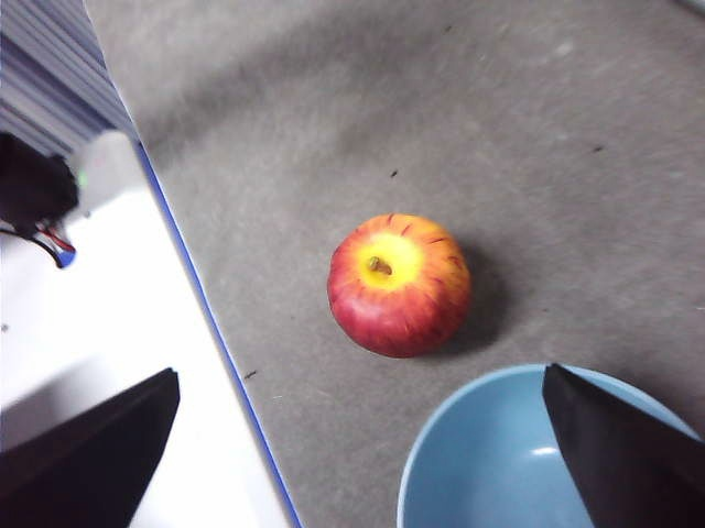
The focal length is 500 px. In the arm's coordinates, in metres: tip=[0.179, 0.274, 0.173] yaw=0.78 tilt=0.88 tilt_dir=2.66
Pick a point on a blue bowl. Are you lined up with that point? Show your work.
Blue bowl: pixel (485, 462)
Where the gripper would land if lowered vertically: (448, 434)
Error right in the image ≈ 0.010 m
Error up in the image ≈ -0.008 m
Image right, in the arm's axes = (cos(yaw), sin(yaw)) = (cos(0.78), sin(0.78)) = (0.711, 0.703)
Image up, in the arm's axes = (-sin(yaw), cos(yaw)) = (-0.703, 0.711)
Move = error right × image right + error up × image up = 0.010 × (0.711, 0.703) + (-0.008) × (-0.703, 0.711) = (0.013, 0.001) m
Target = tip + move = (0.179, 0.274) + (0.013, 0.001) = (0.192, 0.275) m
Length of the move = √(0.013² + 0.001²) = 0.013 m
Lined up (within 0.02 m)? 0.013 < 0.02, so yes
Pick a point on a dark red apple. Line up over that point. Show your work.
Dark red apple: pixel (399, 284)
Where the gripper would land if lowered vertically: (448, 434)
Error right in the image ≈ -0.015 m
Error up in the image ≈ 0.066 m
Image right, in the arm's axes = (cos(yaw), sin(yaw)) = (cos(0.78), sin(0.78)) = (0.711, 0.703)
Image up, in the arm's axes = (-sin(yaw), cos(yaw)) = (-0.703, 0.711)
Move = error right × image right + error up × image up = -0.015 × (0.711, 0.703) + 0.066 × (-0.703, 0.711) = (-0.057, 0.036) m
Target = tip + move = (0.179, 0.274) + (-0.057, 0.036) = (0.122, 0.310) m
Length of the move = √((-0.057)² + 0.036²) = 0.067 m
Lined up to begin with (within 0.02 m)? 0.067 ≥ 0.02, so no
